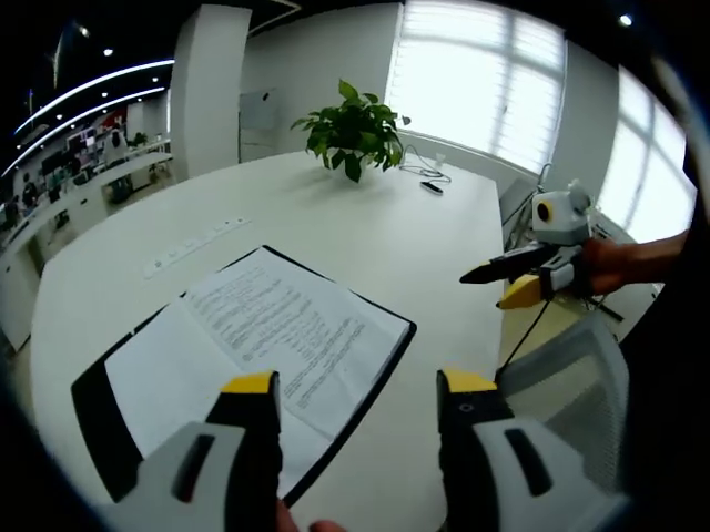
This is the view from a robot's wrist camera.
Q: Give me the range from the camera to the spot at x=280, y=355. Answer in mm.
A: 247 millimeters
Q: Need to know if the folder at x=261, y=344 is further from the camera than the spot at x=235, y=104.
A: No
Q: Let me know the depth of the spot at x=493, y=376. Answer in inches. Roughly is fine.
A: 10 inches
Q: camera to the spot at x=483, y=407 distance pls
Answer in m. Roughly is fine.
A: 0.06 meters
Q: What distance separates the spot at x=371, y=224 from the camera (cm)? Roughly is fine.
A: 56 centimeters
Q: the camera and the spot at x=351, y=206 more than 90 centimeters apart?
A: No
